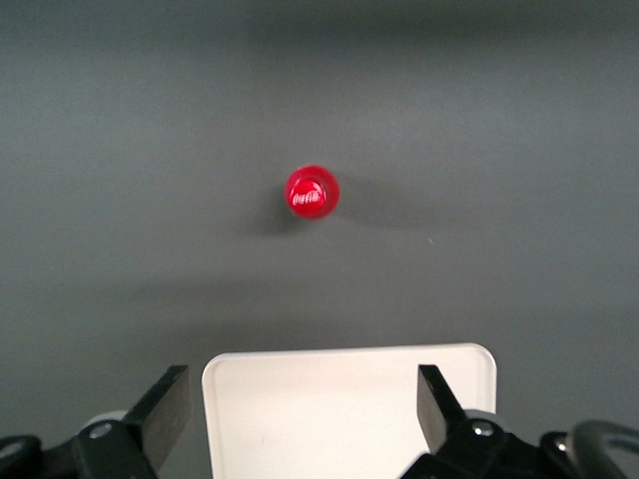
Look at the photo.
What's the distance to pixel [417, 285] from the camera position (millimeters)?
482mm

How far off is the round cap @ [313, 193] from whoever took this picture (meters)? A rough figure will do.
0.30m

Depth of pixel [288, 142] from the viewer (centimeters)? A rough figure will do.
46cm

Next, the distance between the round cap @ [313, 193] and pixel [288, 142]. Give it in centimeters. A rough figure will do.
18cm

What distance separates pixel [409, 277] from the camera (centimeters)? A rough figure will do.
48cm

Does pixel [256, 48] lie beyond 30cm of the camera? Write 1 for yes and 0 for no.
1

